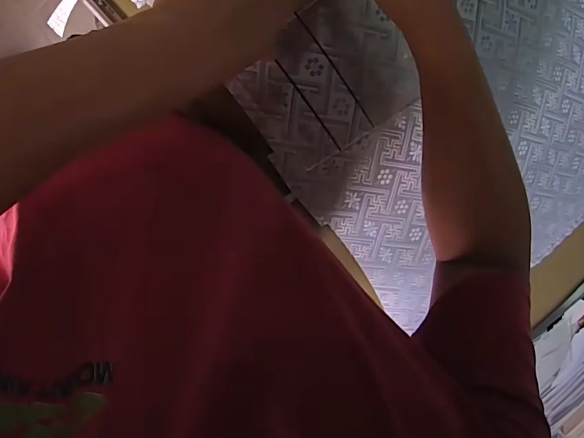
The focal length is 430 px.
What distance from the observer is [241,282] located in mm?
232

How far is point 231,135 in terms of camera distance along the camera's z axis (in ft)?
1.249

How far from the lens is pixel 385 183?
438mm

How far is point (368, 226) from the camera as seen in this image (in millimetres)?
466

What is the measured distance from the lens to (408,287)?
0.529 metres

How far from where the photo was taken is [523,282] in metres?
0.324

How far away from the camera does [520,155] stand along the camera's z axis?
456 mm

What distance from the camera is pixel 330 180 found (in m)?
0.426

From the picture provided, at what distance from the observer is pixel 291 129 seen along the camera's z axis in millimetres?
389
